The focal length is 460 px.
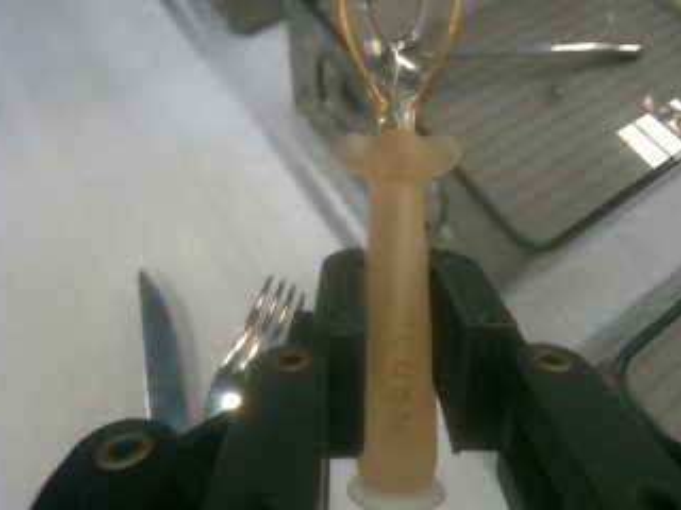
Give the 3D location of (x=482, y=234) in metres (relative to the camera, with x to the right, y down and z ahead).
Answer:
(0.046, -0.007, 0.149)

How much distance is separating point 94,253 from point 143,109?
0.273 ft

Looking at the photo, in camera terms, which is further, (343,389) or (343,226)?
(343,226)

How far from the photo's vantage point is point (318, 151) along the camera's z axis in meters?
0.236

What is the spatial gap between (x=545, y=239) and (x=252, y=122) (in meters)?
0.159

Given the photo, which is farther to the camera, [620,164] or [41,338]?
[620,164]

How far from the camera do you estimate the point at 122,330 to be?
197 mm

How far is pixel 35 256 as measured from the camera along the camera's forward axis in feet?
0.686

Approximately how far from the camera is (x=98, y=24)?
0.267m

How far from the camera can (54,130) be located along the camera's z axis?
23.7 cm

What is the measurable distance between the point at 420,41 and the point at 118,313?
0.171 metres

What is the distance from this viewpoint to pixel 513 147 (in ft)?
0.785

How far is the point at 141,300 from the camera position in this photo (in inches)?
7.96

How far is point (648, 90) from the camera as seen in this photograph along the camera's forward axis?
0.260m

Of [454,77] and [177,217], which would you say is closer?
[177,217]

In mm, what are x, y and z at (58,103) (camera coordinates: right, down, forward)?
(-147, -79, 244)

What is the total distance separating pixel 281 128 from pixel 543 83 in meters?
0.150

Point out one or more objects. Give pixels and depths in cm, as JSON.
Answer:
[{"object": "handle", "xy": [399, 351], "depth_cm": 7.8}]
